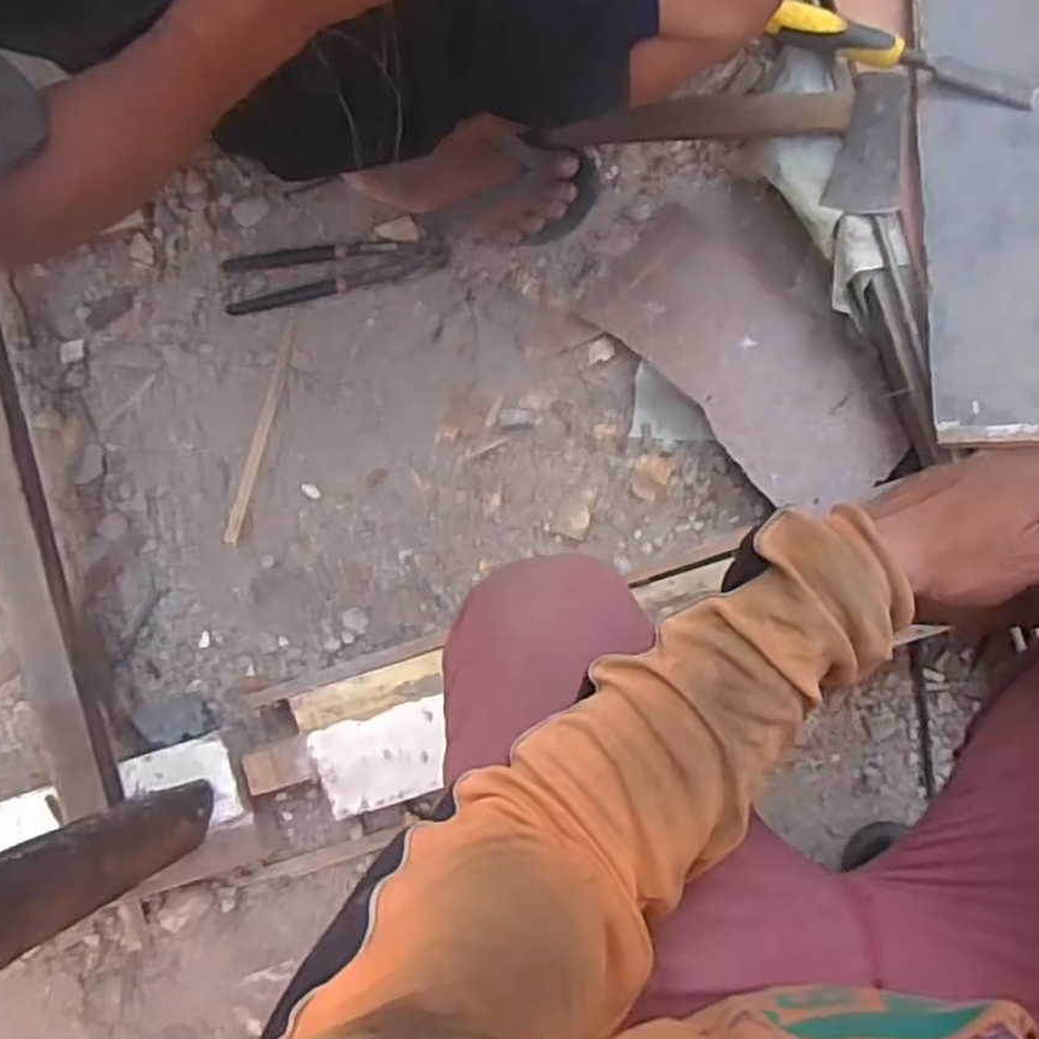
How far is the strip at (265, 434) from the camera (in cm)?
84.8
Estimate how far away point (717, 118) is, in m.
0.764
